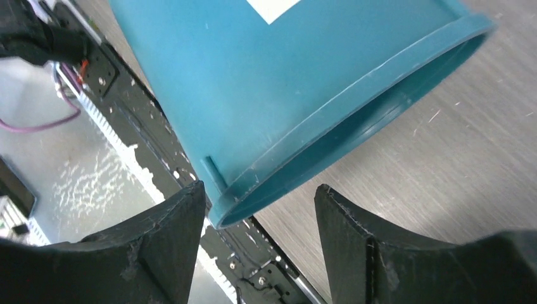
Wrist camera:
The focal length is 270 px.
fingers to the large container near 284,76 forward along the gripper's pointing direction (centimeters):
3
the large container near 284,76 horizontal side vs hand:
right
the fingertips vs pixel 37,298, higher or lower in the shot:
higher
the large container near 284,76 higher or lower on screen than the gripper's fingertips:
higher
